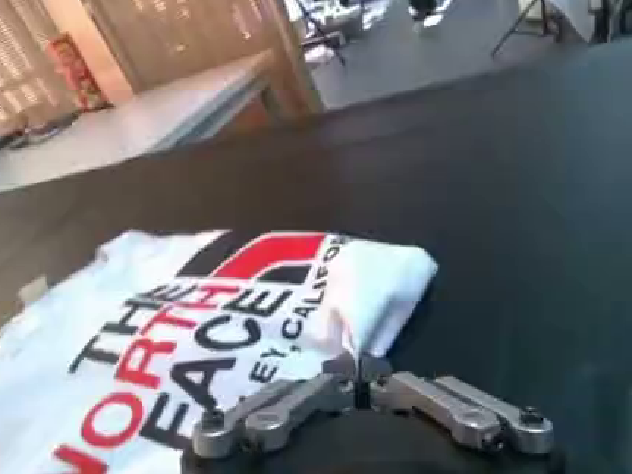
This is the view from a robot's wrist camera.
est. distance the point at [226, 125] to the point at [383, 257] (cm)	91.4
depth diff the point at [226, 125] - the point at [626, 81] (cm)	73.0
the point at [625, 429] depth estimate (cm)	16.7
